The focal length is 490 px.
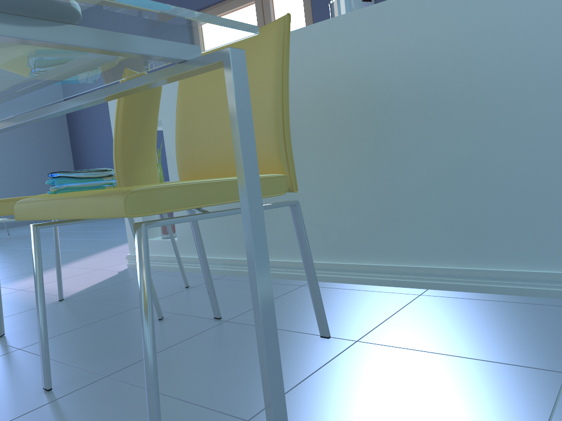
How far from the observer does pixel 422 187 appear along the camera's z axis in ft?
4.39

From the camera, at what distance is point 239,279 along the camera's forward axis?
1743 mm

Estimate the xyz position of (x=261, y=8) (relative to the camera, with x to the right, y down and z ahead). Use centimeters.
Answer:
(-17, -179, 432)

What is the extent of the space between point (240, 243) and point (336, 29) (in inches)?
31.8

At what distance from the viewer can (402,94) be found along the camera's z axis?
133 cm

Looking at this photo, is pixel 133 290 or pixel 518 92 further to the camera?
pixel 133 290

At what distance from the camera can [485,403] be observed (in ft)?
2.40

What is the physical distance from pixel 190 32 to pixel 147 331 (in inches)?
16.9

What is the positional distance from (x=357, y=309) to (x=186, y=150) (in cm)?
59

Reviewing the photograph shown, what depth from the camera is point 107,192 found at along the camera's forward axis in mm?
725

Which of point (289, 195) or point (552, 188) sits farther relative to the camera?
point (289, 195)

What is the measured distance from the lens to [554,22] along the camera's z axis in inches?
43.1

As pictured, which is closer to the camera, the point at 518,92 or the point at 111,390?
the point at 111,390

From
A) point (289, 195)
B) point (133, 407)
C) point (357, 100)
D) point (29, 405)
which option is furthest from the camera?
point (289, 195)

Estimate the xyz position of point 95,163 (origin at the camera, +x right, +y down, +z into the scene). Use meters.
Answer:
(-2.34, -0.60, 6.16)

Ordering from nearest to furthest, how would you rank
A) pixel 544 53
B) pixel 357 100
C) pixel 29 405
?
pixel 29 405, pixel 544 53, pixel 357 100

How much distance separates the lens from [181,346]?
112 centimetres

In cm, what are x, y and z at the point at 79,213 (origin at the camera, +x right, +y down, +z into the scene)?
(-32, 0, 77)

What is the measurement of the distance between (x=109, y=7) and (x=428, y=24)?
3.18ft

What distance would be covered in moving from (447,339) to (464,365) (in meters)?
0.13

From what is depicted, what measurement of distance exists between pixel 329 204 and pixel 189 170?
1.69ft

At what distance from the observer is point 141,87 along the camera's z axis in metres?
0.79

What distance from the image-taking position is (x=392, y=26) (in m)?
1.32
